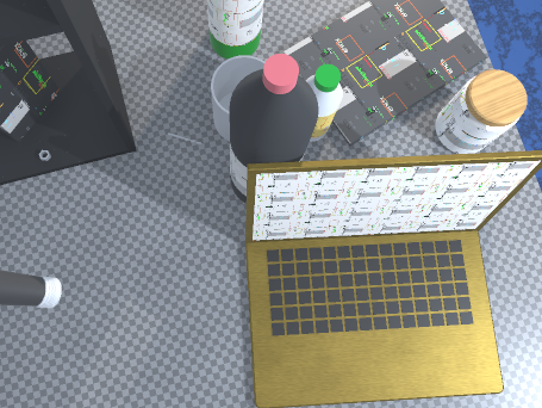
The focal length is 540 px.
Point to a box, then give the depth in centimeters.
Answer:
(0, 85), 63.0 centimeters

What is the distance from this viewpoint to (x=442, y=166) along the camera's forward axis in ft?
1.88

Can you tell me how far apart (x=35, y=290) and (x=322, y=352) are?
1.197 feet

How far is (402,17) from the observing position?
2.695ft

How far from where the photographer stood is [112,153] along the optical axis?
0.74 m

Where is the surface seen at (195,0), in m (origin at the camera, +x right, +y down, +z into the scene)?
(-0.115, -0.309, 0.819)

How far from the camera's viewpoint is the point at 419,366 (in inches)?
27.49

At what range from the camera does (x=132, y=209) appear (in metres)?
0.73

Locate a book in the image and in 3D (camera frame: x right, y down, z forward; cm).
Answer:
[388, 55], at (17.3, -21.8, 80.4)

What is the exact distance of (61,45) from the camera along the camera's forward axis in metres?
0.79

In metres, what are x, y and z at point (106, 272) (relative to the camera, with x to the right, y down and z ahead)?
(-0.219, 0.091, 0.710)

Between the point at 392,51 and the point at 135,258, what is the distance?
1.560ft

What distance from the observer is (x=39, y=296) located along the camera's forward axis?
0.50m

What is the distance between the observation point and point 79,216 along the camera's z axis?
72.5 cm

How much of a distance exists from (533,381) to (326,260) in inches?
12.07
